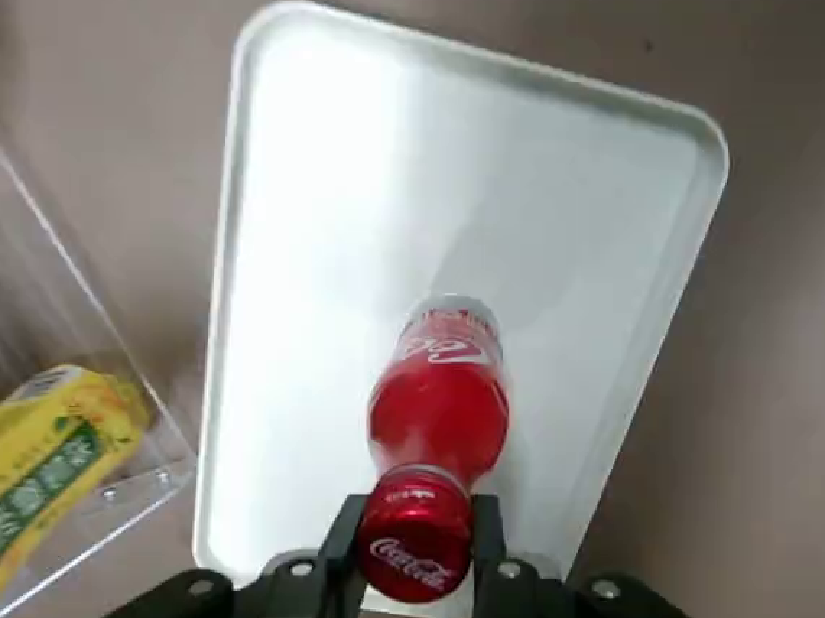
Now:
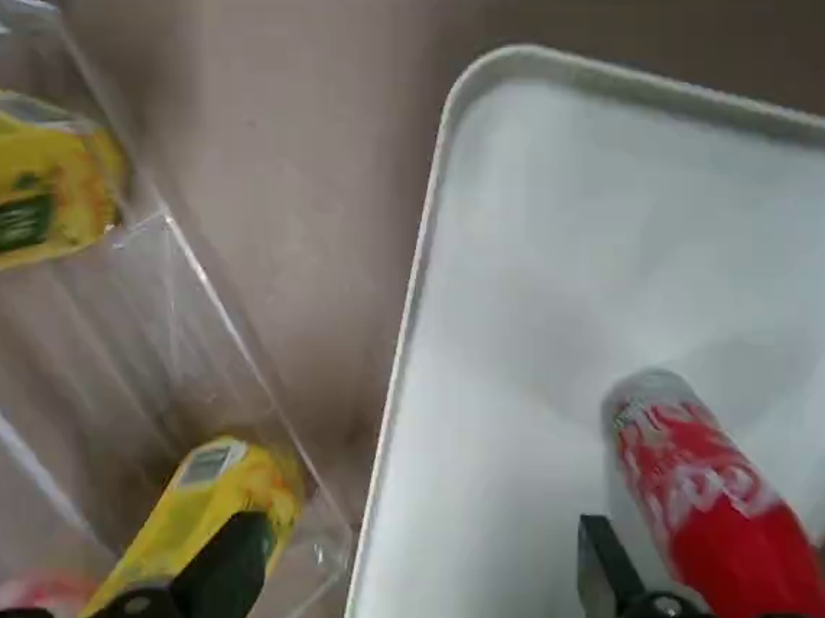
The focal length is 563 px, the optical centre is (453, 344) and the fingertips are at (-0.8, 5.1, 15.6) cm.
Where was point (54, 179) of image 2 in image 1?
out of view
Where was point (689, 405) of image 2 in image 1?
[468, 312]
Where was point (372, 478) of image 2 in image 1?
[206, 384]
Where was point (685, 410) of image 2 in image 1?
[460, 314]
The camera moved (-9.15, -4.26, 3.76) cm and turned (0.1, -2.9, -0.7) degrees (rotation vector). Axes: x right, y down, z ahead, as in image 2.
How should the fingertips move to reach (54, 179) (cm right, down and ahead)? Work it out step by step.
Match in image 1: out of view, so can't triangulate
Estimated depth ≈ 21.7 cm
Right of the camera ≈ -15.6 cm
Down from the camera ≈ -6.4 cm
Offset = (right, down, depth) − fingertips = (-15.6, -6.4, 21.7) − (-0.8, 5.1, 15.6) = (-14.8, -11.5, 6.1) cm
Between the fingers? no
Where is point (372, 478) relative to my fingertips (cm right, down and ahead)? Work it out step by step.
Match in image 1: (206, 384)
Lens distortion: small
Without the rotation = (206, 384) rotated by (-0.1, 2.9, 0.7) degrees = (239, 381)
Parallax in x = 239 − 372 = -133 px
Pixels from centre = 239 − 453 = -214 px
Depth = (focal length × move right − pixels from centre × move ahead) / parallax = (563 × (-9.15) − (-214) × 3.76) / (-133) = (-5151.45 − (-804.64)) / (-133) = -4346.81 / (-133) = 32.7 cm
Right of the camera = (x − centre x) × depth / focal length = (372 − 453) × 32.7 / 563 = -4.7 cm
Down from the camera = (y − centre y) × depth / focal length = (478 − 344) × 32.7 / 563 = 7.8 cm
Offset = (right, down, depth) − fingertips = (-4.7, 7.8, 32.7) − (-0.8, 5.1, 15.6) = (-3.9, 2.7, 17.1) cm
Between the fingers? no
